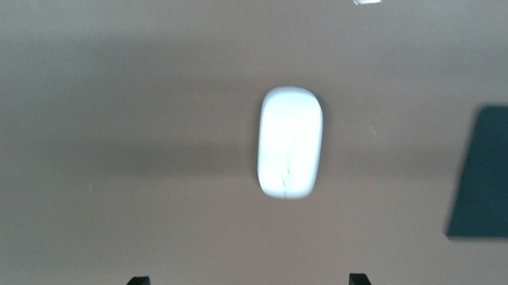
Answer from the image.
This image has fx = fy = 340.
how much further forward from fingertips to the white mouse
A rough figure will do. Answer in a sentence.
Measured along the approach axis, the fingertips are short of the white mouse by 17 cm.
The white mouse is on the left or the right of the end effector? Answer in a sentence.
To reach the white mouse, the hand has to go right.
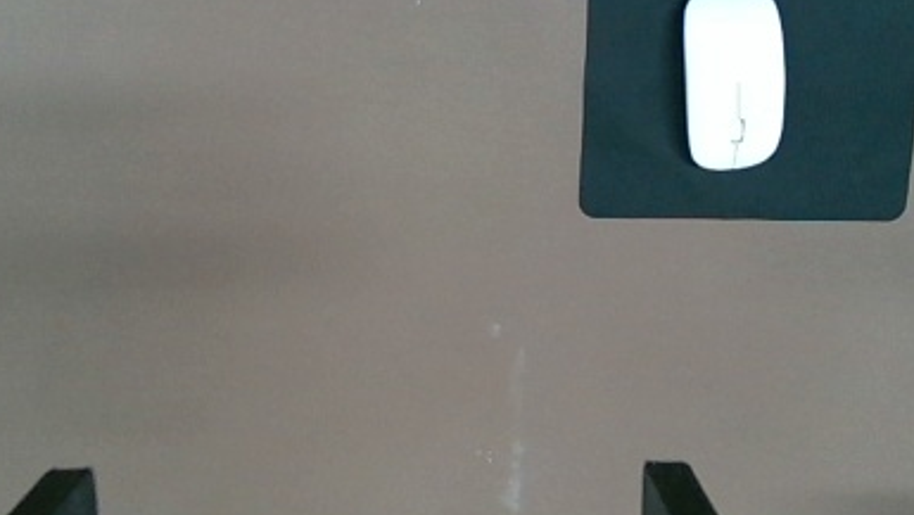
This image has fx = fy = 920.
how much further forward from fingertips to the white mouse
A rough figure will do. Answer in a sentence.
Measured along the approach axis, the fingertips are short of the white mouse by 38 cm.
The white mouse is on the left or the right of the end effector? Answer in a sentence.
To reach the white mouse, the hand has to go right.
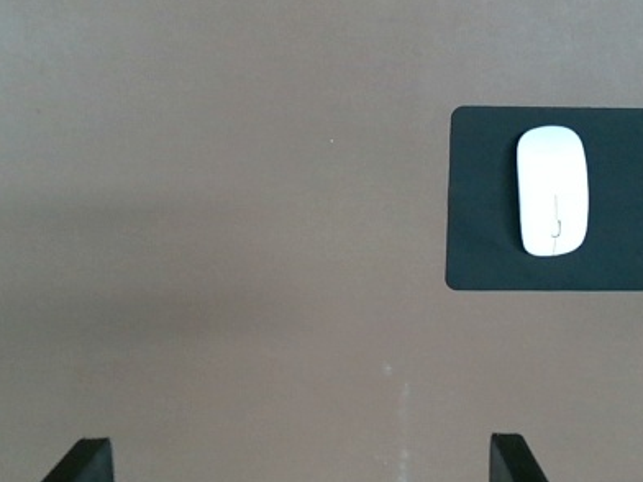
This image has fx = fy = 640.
how much further forward from fingertips to the white mouse
A rough figure will do. Answer in a sentence.
Measured along the approach axis, the fingertips are short of the white mouse by 38 cm.
The white mouse is on the left or the right of the end effector? Answer in a sentence.
To reach the white mouse, the hand has to go right.
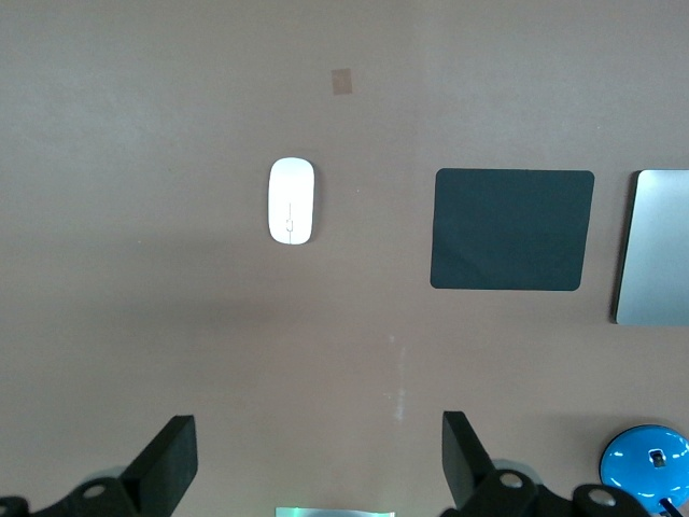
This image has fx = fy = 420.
how much further forward from fingertips to the white mouse
A rough figure will do. Answer in a sentence.
Measured along the approach axis, the fingertips are short of the white mouse by 39 cm.
The white mouse is on the left or the right of the end effector? Answer in a sentence.
To reach the white mouse, the hand has to go left.
